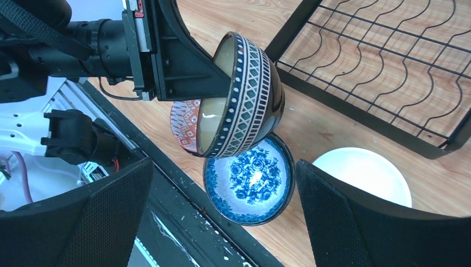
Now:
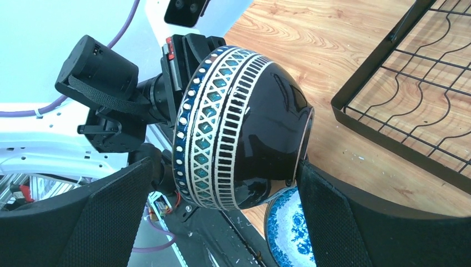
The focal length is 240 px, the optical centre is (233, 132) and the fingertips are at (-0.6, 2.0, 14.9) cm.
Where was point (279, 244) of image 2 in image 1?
[218, 192]
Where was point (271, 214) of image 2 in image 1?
[210, 166]
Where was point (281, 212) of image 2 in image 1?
[219, 163]
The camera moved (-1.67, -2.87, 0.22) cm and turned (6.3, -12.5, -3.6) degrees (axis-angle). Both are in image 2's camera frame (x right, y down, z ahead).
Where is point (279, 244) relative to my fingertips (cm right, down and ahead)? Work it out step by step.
Same point in image 1: (218, 192)
Lens distortion: small
With the camera's turn undone = (218, 192) rotated by (-6.3, 12.5, 3.6) degrees = (266, 222)
Shift in y = 222 - 244 = -22 px
Pixels from centre = 222 - 132 = 90 px
Depth = (focal length * move down - pixels from centre * move ahead) / shift = (240 * (-2.87) - 90 * 0.22) / (-22) = (-688.8 - 19.8) / (-22) = -708.6 / (-22) = 32.2 cm
Right of the camera ~ 6.2 cm
Down from the camera ~ 15.2 cm
Offset = (right, down, depth) - fingertips = (6.2, 15.2, 32.2) - (-0.6, 2.0, 14.9) = (6.8, 13.2, 17.3) cm
Would closing now pinch that exact spot? no
